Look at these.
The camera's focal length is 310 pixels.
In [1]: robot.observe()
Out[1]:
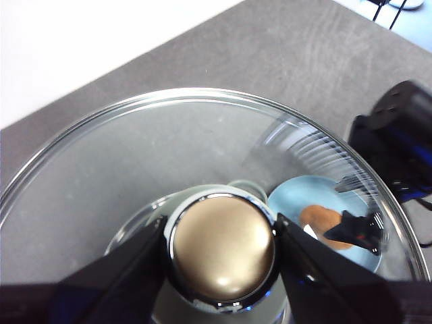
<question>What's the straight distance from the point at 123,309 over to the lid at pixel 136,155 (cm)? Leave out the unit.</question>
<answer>40.8</answer>
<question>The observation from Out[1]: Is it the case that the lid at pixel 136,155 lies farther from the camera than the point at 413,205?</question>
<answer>No</answer>
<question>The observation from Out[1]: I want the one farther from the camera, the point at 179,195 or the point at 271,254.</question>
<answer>point at 179,195</answer>
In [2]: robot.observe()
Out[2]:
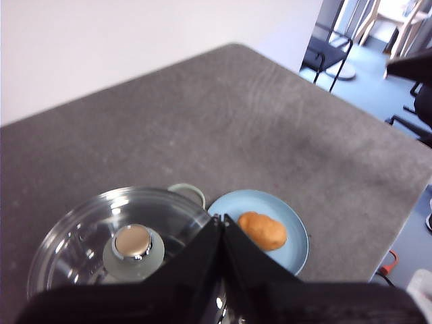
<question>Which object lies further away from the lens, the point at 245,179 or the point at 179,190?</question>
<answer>point at 245,179</answer>
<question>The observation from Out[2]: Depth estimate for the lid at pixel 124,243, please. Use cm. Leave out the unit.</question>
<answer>35.2</answer>
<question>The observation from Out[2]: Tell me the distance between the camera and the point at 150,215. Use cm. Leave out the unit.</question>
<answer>47.8</answer>
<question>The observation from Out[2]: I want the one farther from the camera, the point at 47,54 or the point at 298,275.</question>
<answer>point at 47,54</answer>
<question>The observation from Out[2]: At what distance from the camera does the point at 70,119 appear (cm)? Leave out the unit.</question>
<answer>76.0</answer>
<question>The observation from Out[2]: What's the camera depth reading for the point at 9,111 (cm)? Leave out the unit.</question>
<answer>71.8</answer>
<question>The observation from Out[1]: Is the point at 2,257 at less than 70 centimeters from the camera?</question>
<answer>Yes</answer>
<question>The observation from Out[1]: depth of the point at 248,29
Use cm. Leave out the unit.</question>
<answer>85.1</answer>
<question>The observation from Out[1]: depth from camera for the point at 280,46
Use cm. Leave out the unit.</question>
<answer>81.4</answer>
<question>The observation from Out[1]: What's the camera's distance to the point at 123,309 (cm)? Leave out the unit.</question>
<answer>8.9</answer>
